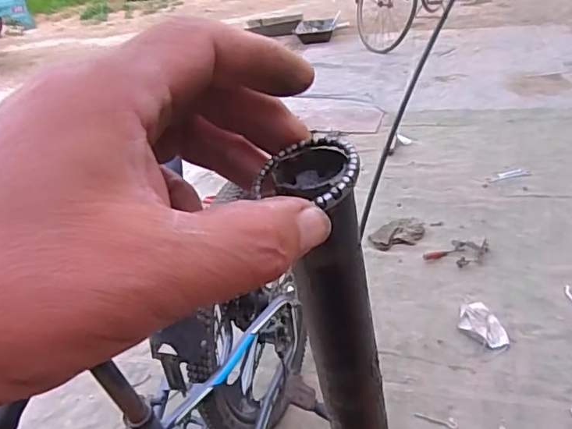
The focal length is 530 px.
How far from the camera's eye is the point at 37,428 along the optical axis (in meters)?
1.24

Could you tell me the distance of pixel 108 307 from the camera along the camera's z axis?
12.1cm

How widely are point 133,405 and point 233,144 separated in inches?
23.82

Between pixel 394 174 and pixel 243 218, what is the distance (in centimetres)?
196.1

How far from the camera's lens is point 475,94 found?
270.2 cm

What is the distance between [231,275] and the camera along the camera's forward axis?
0.14 m

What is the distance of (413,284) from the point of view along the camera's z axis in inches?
59.91

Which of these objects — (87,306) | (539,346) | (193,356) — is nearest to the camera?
(87,306)

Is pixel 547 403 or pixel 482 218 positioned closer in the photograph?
pixel 547 403

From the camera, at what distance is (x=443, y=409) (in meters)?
1.13

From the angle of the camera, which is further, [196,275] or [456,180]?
[456,180]

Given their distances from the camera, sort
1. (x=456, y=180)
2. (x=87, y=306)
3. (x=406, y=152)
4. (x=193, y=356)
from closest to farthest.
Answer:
(x=87, y=306)
(x=193, y=356)
(x=456, y=180)
(x=406, y=152)

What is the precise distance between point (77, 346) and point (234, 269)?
4.2 cm

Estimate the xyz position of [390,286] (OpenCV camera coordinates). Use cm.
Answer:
(31.4, 21.7, 158.6)

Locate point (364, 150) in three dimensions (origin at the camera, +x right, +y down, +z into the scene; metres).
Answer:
(0.331, -0.273, 2.238)

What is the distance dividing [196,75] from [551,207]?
1.84 m

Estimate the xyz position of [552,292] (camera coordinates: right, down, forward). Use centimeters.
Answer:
(71.5, 21.1, 141.4)

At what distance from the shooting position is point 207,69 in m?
0.16

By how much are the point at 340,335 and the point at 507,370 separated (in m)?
1.14

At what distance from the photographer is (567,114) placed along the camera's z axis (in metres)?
2.34

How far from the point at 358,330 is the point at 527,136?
223.8 cm

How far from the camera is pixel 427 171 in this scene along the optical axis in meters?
2.03

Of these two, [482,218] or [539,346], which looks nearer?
[539,346]
